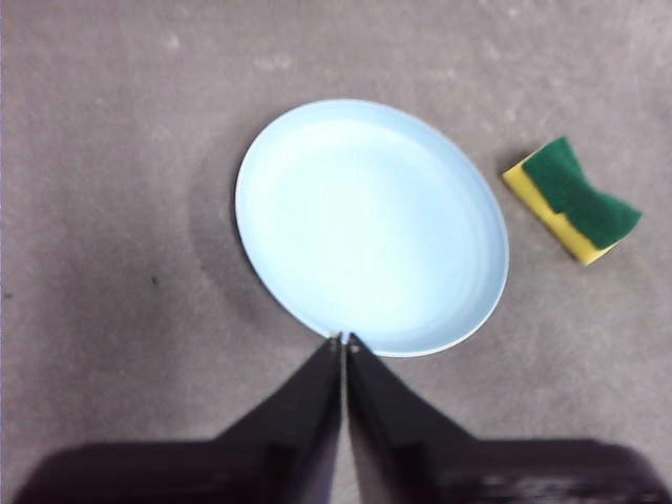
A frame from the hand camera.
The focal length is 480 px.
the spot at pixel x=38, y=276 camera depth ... 27 cm
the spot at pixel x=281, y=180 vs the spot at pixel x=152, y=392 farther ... the spot at pixel x=281, y=180
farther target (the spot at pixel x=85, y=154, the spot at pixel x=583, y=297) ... the spot at pixel x=583, y=297
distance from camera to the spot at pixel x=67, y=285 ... 27 cm
